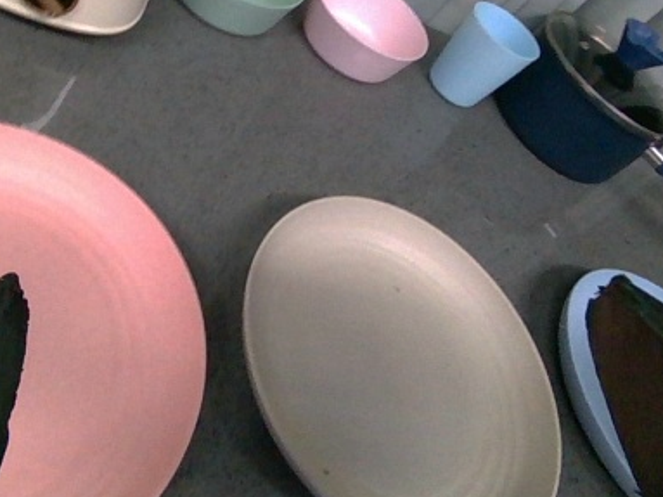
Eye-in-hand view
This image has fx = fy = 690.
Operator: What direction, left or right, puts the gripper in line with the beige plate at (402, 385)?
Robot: I'd say right.
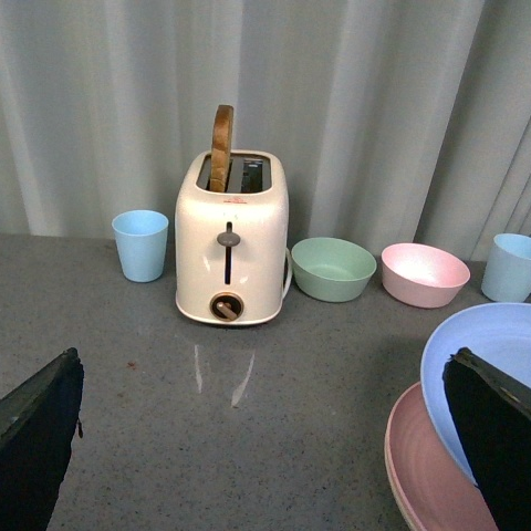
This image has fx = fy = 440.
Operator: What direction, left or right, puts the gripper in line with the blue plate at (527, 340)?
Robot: I'd say right.
